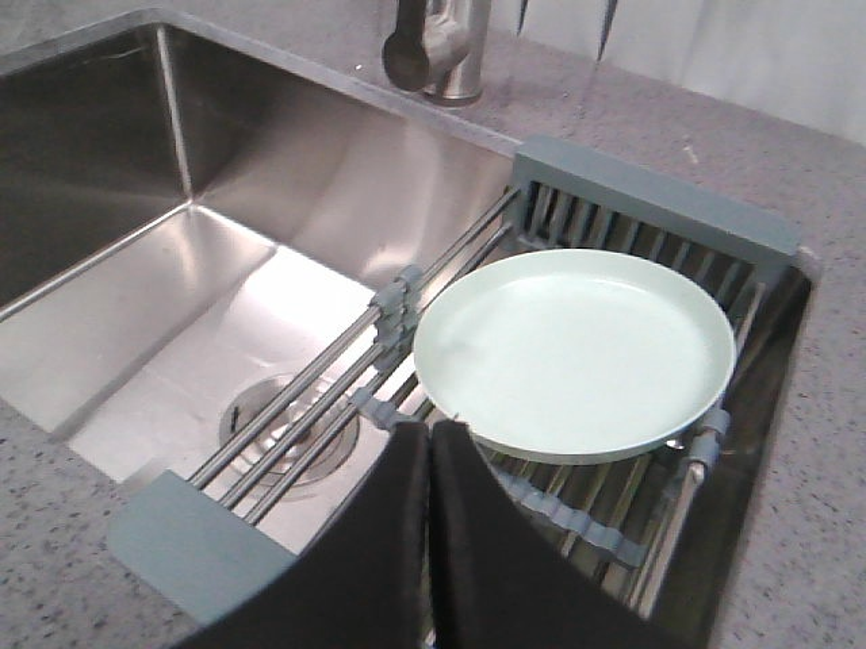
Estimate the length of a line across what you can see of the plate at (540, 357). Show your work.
Actual size ~ 18.1 cm
Opposite edges: (414, 357), (735, 357)
Size in pixels = 735 - 414 = 321 px
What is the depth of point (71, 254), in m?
0.656
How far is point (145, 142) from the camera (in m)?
0.676
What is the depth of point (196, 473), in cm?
28.5
